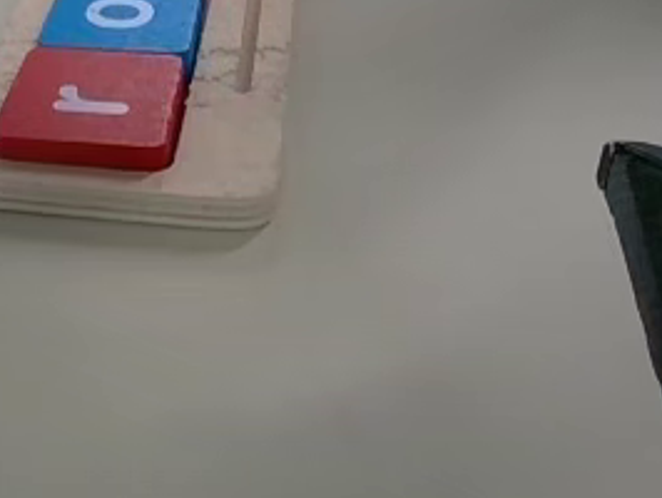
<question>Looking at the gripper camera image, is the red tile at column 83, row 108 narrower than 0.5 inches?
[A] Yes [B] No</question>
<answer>B</answer>
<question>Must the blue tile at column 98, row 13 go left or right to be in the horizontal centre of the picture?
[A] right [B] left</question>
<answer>A</answer>
